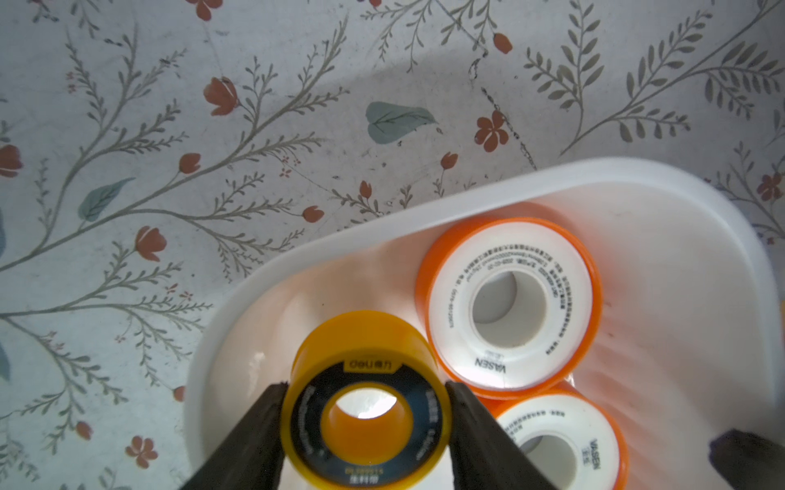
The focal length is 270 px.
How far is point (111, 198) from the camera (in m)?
0.128
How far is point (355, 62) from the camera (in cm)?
12.2
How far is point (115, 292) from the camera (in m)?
0.133
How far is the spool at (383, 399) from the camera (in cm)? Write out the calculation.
Physical size ≈ 4.6 cm
Edge pixels: (284, 399), (448, 400)
Size in pixels = √((448 - 284)² + (400 - 399)²) = 164 px
Depth = focal length × physical size / size in pixels = 270 × 4.6 / 164 = 7.6 cm
